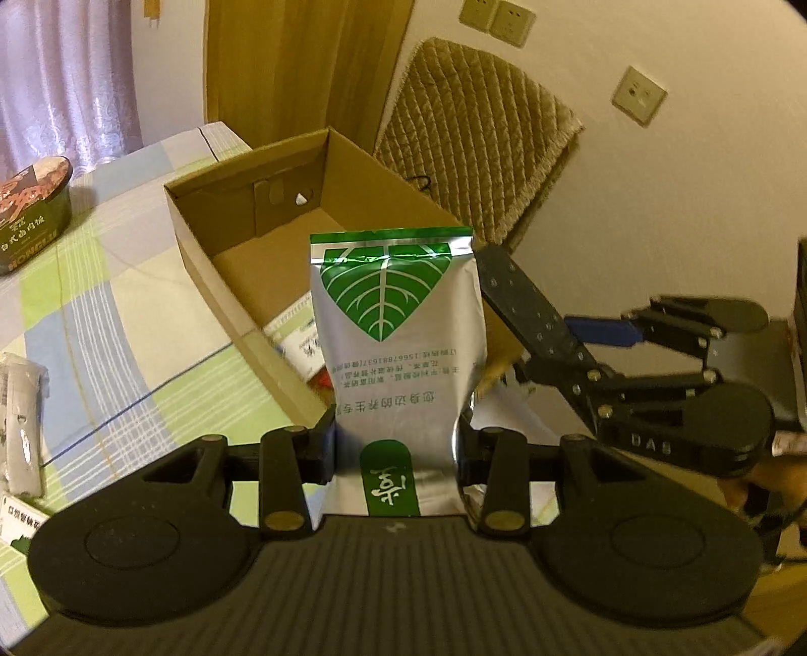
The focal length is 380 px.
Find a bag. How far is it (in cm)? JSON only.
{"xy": [399, 317], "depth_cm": 11.9}
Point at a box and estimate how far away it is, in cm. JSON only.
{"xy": [245, 215], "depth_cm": 41.0}
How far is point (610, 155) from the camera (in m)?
0.588
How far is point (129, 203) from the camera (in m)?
0.439
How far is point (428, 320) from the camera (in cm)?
12.0
